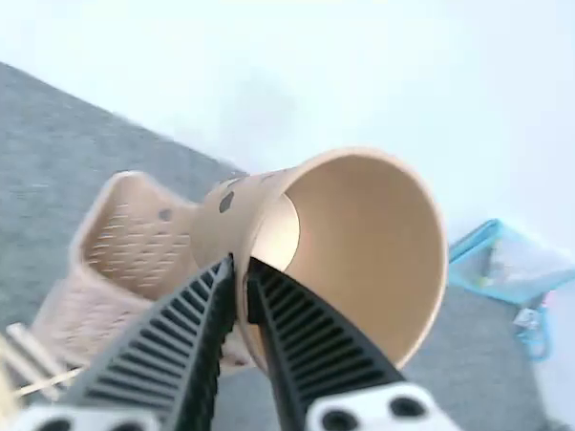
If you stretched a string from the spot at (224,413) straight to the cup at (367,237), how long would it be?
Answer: 9.9 inches.
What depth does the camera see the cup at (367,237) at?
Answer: 7.6 inches.
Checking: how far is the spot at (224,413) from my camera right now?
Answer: 14.4 inches.
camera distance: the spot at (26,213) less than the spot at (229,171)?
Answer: Yes.
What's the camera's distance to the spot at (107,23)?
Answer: 18.3 inches.
